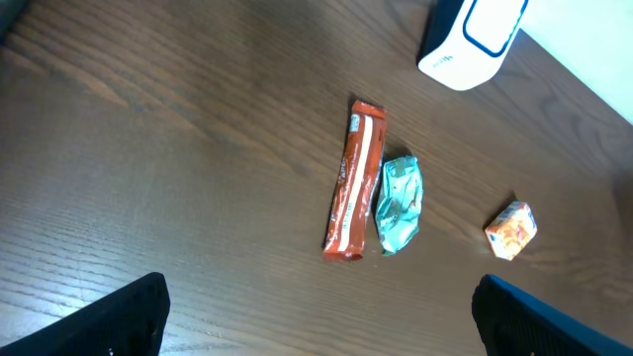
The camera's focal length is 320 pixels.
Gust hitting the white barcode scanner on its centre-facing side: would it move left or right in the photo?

right

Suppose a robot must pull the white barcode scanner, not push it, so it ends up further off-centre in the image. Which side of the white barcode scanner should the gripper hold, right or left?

right

